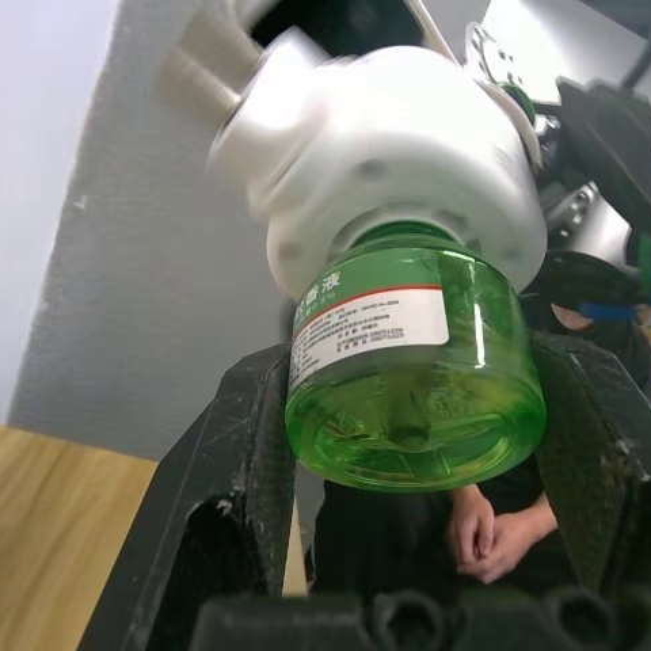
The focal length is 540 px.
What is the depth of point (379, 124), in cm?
9.9
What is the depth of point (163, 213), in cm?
61.9
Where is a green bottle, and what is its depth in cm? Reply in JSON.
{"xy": [411, 364], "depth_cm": 7.4}
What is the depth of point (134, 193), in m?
0.603
